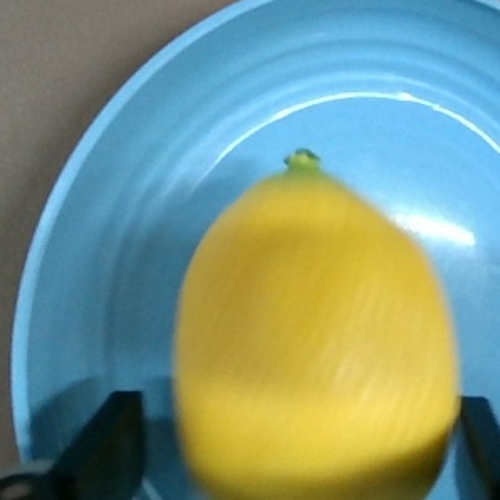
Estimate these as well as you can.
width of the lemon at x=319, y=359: 3 in
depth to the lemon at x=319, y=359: 5 in
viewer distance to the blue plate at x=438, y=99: 8 in
